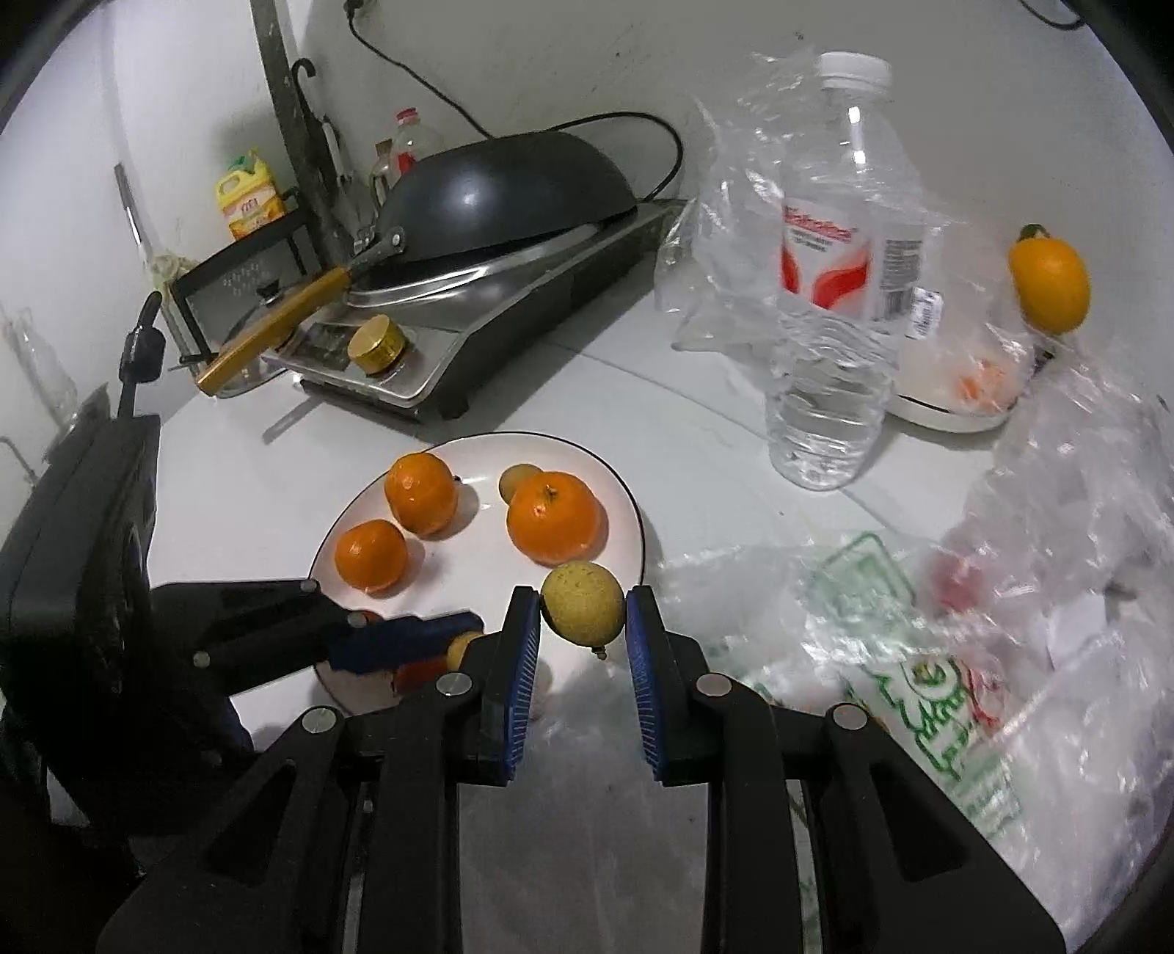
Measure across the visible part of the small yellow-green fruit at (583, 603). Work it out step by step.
Physical span ≈ 2.2 cm
Endpoints: (565, 638), (603, 567)
Apparent span = √((603 - 565)² + (638 - 567)²) = 81 px
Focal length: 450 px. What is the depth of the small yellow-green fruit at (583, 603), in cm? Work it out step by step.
Distance from the camera = focal length × physical span / apparent span = 450 × 2.2 / 81 = 12.2 cm
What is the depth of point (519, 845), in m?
0.13
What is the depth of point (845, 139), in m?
0.12
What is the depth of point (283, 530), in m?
0.29
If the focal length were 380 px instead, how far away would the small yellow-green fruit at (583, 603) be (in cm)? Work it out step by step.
Distance from the camera = focal length × physical span / apparent span = 380 × 2.2 / 81 = 10.3 cm
